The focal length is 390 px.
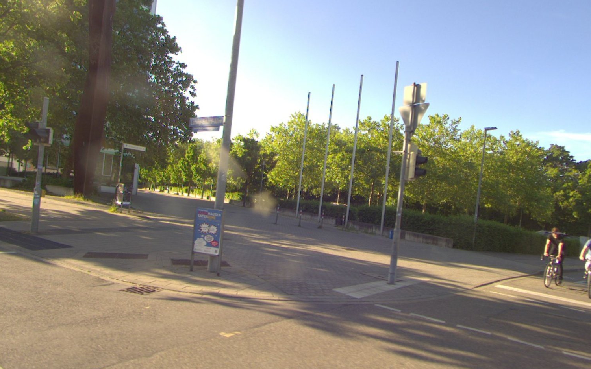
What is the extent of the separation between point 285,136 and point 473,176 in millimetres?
24716

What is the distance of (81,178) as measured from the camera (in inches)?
884

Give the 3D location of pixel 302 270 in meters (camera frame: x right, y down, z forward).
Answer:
(0.16, 1.99, 9.16)

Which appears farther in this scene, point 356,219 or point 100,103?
point 356,219

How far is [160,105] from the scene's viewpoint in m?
27.8

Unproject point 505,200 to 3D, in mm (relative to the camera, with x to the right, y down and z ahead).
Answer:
(23586, 1712, 42878)

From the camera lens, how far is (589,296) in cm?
1067

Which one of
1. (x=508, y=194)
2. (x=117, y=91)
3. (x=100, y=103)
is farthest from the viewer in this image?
(x=508, y=194)

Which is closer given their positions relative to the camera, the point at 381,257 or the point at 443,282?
the point at 443,282

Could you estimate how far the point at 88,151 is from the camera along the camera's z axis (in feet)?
73.0

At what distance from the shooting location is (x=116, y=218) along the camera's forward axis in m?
16.1

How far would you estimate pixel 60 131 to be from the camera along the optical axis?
2938 cm

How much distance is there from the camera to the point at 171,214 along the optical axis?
21.1 meters

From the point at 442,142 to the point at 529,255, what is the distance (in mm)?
21970

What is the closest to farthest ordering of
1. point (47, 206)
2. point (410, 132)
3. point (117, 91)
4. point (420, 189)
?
point (410, 132), point (47, 206), point (117, 91), point (420, 189)

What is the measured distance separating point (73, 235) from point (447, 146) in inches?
1470

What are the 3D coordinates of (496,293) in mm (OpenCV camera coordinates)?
(5009, 2618, 9385)

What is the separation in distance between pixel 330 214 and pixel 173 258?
22551mm

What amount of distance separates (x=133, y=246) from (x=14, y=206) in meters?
10.2

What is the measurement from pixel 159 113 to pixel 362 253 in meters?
19.4

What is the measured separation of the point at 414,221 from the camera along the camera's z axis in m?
22.9

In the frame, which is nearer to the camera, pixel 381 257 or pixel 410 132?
pixel 410 132

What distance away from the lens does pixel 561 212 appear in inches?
2323
